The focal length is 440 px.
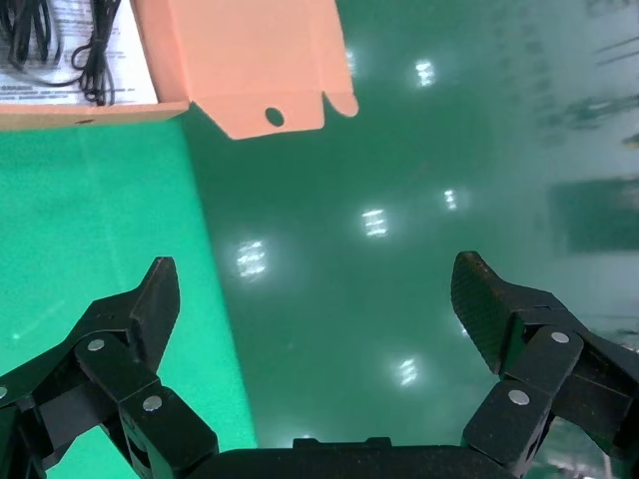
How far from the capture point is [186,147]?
0.450 m

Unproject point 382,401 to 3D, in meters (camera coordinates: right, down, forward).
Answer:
(0.095, 0.247, 0.666)

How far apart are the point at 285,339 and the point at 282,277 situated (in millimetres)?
76

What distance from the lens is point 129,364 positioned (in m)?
0.090

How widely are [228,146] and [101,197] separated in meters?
0.157

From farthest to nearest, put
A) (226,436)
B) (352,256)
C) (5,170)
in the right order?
1. (352,256)
2. (226,436)
3. (5,170)

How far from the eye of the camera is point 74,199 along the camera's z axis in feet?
1.203

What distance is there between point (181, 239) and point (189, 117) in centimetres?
13.1

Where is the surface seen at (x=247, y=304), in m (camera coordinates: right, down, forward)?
(-0.083, 0.075, 0.494)

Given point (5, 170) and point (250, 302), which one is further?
point (250, 302)

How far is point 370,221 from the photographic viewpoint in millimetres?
667

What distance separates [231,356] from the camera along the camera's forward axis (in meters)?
0.472

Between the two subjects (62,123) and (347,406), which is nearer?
(62,123)

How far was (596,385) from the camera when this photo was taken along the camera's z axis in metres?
0.098

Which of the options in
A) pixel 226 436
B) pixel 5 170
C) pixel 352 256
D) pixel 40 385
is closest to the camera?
pixel 40 385

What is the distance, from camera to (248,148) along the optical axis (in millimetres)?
509

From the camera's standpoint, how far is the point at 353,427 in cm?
61.4

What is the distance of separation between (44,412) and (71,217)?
1.069ft

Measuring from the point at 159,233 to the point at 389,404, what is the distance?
1.482 feet

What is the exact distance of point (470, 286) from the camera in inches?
5.59

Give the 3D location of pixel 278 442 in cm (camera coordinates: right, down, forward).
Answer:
(-5.0, 24.3, 51.3)

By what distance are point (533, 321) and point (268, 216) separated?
0.432 m

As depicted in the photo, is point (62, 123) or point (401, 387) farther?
point (401, 387)
